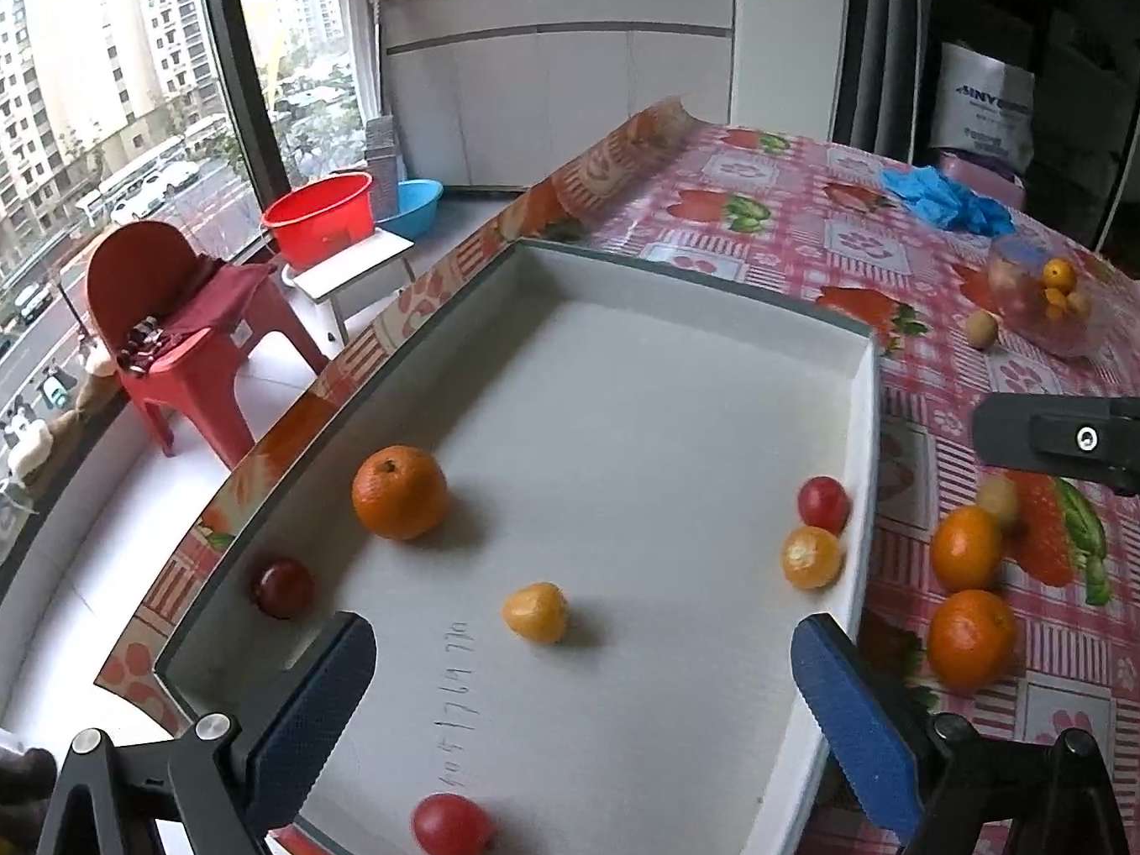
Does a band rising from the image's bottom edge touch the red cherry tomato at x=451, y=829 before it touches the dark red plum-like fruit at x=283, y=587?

yes

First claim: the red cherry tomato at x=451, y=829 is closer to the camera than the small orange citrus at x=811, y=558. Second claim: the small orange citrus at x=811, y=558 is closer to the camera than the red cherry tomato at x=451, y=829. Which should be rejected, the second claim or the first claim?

the second claim

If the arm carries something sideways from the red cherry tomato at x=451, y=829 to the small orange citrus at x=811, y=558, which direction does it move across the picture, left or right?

right

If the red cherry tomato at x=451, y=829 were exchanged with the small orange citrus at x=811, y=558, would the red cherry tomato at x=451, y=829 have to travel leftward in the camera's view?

no

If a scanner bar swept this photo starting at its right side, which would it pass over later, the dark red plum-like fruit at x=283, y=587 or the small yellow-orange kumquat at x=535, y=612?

the dark red plum-like fruit

